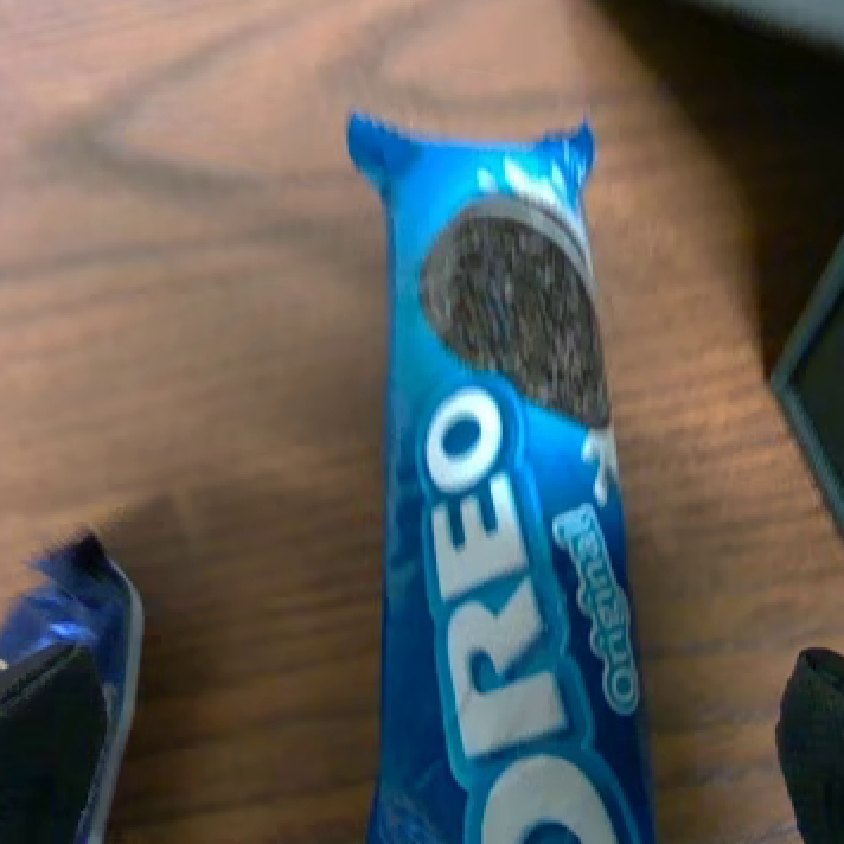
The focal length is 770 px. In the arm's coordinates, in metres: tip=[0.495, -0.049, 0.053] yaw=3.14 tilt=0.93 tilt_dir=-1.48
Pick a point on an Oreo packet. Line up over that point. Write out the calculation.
Oreo packet: pixel (515, 764)
Spot straight below the gripper: (442, 707)
Offset right in the image ≈ 0.010 m
Offset up in the image ≈ -0.008 m
Image right, in the arm's axes = (cos(yaw), sin(yaw)) = (cos(3.14), sin(3.14)) = (-1.000, 0.002)
Image up, in the arm's axes = (-sin(yaw), cos(yaw)) = (-0.002, -1.000)
Move = offset right * image right + offset up * image up = 0.010 * (-1.000, 0.002) + (-0.008) * (-0.002, -1.000) = (-0.010, 0.008) m
New position = tip + move = (0.495, -0.049) + (-0.010, 0.008) = (0.485, -0.041) m
Distance to move = sqrt((-0.010)^2 + 0.008^2) = 0.013 m
Lined up before moving (within 0.02 m)? 0.013 < 0.02, so yes
